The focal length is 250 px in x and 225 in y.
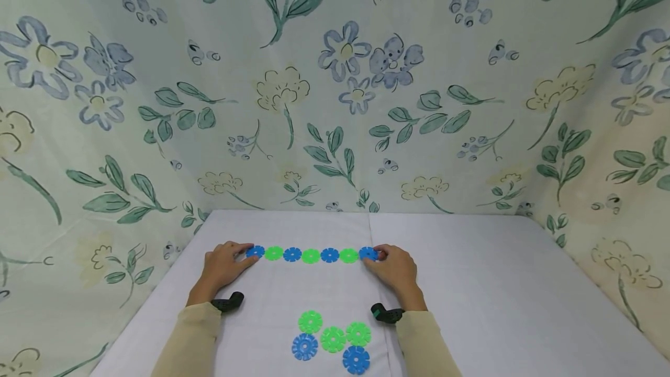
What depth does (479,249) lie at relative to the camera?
26.75 inches

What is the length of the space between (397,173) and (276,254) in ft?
1.327

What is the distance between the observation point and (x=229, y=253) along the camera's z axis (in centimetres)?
59.8

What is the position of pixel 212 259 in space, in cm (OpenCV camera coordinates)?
(-27.9, 18.8, 58.2)

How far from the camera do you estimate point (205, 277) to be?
0.542 metres

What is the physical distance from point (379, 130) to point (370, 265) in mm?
361

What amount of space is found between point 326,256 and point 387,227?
0.207m

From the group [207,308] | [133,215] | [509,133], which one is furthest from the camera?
[509,133]

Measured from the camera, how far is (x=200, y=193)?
73.0 cm

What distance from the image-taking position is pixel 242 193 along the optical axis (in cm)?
74.7

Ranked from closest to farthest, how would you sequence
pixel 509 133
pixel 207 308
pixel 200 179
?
pixel 207 308
pixel 509 133
pixel 200 179

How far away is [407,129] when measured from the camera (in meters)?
0.596

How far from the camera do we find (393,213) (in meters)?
0.766

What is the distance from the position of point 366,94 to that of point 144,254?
62.2 centimetres

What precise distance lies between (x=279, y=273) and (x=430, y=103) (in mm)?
563

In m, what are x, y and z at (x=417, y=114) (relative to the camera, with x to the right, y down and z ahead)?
(0.203, -0.189, 0.570)

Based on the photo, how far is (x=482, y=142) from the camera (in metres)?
0.611

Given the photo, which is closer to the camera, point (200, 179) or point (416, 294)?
point (416, 294)

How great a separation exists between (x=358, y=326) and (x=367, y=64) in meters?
0.579

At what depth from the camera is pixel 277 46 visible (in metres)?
0.483

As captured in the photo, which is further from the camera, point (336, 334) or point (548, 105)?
point (548, 105)

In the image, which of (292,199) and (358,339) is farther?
(292,199)

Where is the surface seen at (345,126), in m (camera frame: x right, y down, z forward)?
(0.038, -0.166, 0.599)
